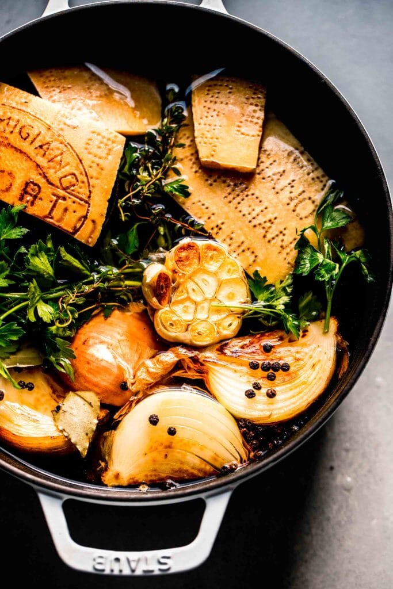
What's the z-distance of the halved onion at (250,371) from the camera in mm?

Maybe 413mm.

So how far away from us is the cheese rind with dotted lettering at (256,199) in this picture in mm?

434mm from the camera.

Estimate the camera's range to the thyme sprig at (155,186). (in mm)

426mm.

Where along the depth axis is the stock pot handle at (133,558), counting from the camera in mm?

396mm from the camera.

distance from camera to the fresh parsley sprig at (328,249) in mm?

418mm, roughly.

Between the thyme sprig at (155,186) and the fresh parsley sprig at (328,249), how far is it in mm?

Somewhere around 97mm.

